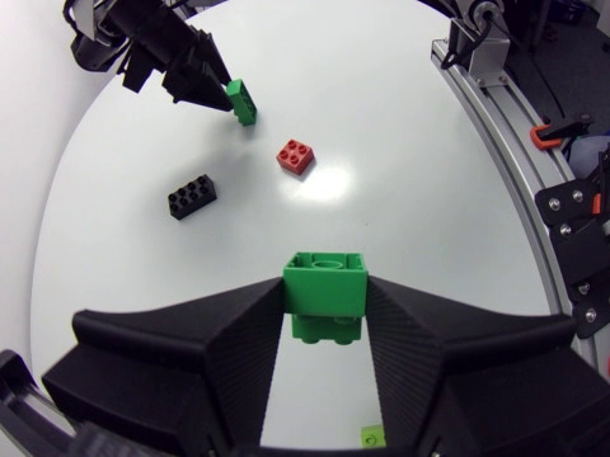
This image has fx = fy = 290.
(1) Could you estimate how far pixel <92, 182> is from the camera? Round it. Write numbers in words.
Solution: eighteen inches
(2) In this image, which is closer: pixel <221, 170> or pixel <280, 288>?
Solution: pixel <280, 288>
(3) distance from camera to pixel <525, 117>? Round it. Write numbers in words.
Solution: ten inches
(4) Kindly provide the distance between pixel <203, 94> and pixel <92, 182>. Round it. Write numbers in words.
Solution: fourteen inches
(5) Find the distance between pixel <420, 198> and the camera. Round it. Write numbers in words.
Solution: twelve inches
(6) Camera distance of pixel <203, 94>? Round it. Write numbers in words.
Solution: eleven inches
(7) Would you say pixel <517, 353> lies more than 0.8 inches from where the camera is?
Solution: yes
